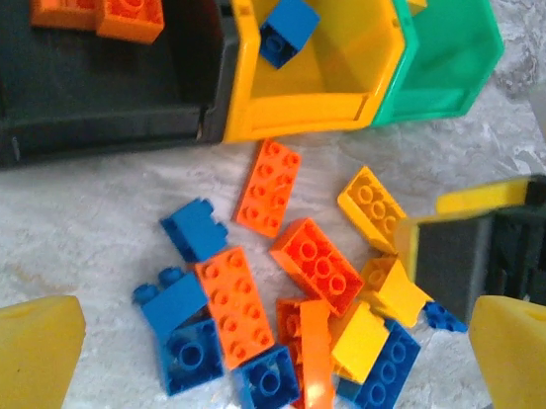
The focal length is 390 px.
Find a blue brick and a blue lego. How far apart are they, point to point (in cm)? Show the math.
Blue brick: at (267, 384), depth ≈ 23.0 cm
Blue lego: at (199, 238), depth ≈ 21.4 cm
Gap in the image plane ≈ 9.8 cm
Depth gap = 23.0 − 21.4 = 1.6 cm
Distance = √(gap in the image plane² + depth gap²) = √(9.8² + 1.6²) = 9.9 cm
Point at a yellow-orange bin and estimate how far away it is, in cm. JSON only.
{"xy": [348, 73], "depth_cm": 29.1}
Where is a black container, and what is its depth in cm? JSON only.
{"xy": [46, 93], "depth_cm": 21.9}
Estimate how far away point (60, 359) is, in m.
0.085
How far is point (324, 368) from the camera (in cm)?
23.3
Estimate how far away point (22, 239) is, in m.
0.201
